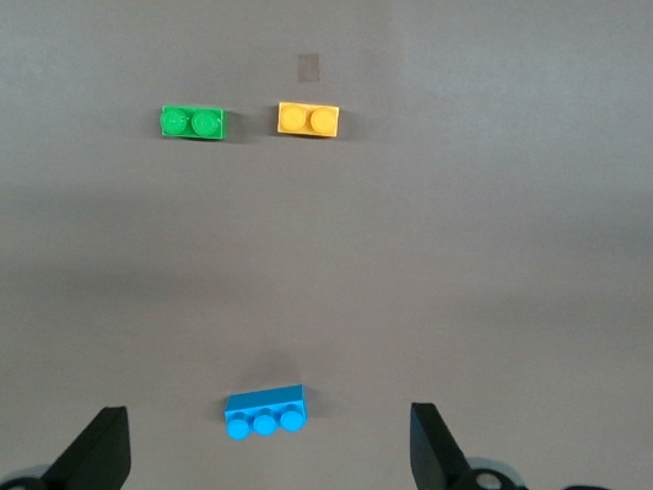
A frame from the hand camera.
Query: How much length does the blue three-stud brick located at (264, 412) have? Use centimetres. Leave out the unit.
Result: 9.8
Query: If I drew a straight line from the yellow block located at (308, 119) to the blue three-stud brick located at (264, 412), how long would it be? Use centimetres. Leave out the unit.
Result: 34.4
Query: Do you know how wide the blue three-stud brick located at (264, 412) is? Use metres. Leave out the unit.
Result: 0.052
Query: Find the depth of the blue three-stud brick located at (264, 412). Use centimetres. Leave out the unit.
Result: 56.9
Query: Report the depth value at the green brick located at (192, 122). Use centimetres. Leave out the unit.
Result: 48.4
